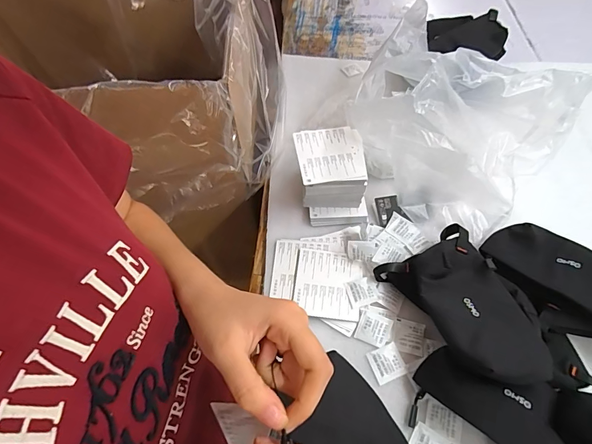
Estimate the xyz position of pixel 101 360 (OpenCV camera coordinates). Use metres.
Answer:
(-0.113, 0.081, 0.212)

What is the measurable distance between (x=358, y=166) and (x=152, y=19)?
0.614 metres

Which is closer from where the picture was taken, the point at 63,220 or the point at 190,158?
the point at 63,220

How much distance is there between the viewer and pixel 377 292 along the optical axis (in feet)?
1.588

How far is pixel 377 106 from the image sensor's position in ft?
1.644

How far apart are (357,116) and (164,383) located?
432mm

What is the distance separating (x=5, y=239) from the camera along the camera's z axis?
0.189m

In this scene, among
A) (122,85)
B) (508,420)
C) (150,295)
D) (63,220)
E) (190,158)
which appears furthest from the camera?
(190,158)

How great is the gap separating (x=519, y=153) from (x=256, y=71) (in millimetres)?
436

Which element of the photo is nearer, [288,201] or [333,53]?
[288,201]

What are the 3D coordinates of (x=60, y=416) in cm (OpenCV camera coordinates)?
(-12.1, 10.1, 18.9)

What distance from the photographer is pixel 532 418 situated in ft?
1.154

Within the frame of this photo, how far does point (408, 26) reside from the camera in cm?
61.8

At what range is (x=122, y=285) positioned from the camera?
22.9 cm

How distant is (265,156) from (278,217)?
106 millimetres

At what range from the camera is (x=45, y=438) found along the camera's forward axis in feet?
0.590

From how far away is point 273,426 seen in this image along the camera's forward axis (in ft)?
0.688

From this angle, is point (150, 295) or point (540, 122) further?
point (540, 122)

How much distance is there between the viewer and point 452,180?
1.650 ft

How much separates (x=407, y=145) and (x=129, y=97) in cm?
38.0

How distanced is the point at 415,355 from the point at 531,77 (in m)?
0.403

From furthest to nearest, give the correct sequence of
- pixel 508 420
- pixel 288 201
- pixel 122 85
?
pixel 288 201 > pixel 122 85 > pixel 508 420

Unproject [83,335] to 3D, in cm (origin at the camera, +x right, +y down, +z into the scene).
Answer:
(-12.0, 6.4, 20.6)
